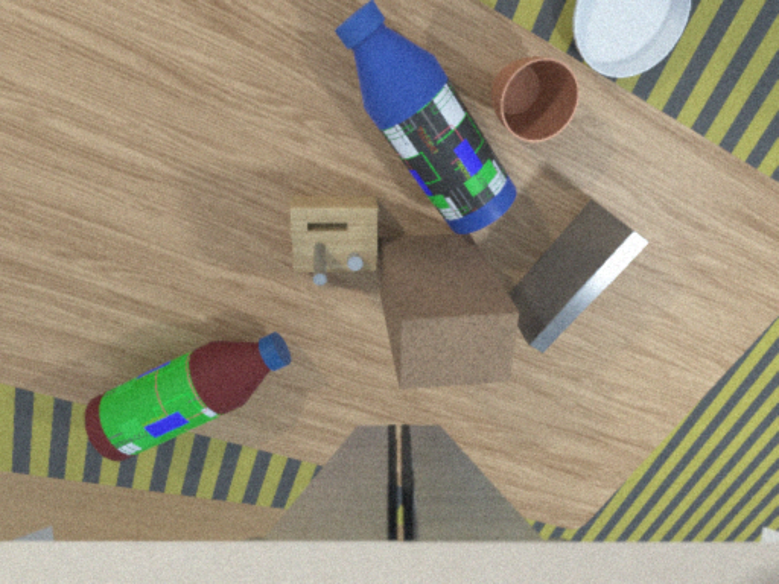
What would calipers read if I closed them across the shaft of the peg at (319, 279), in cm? 0.9
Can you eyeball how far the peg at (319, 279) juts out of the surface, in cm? 5.2
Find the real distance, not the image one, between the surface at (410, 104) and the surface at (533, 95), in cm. 11.4
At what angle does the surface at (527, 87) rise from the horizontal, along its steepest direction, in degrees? 0
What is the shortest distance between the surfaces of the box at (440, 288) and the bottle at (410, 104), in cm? 1.6
